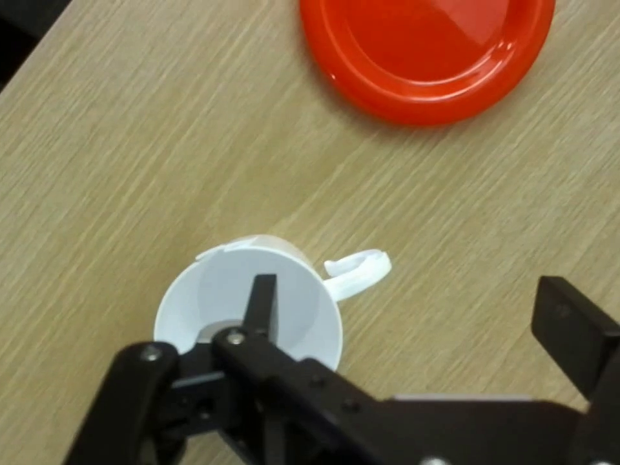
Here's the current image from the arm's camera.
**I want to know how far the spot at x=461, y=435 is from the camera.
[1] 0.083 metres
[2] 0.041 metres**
1

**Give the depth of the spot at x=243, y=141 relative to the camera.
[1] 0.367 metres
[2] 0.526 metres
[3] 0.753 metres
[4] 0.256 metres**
4

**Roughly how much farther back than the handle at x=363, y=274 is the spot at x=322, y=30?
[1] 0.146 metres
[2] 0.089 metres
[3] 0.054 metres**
3

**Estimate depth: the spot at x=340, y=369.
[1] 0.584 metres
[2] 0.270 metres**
2

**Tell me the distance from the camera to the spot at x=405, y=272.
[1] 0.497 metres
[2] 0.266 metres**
2

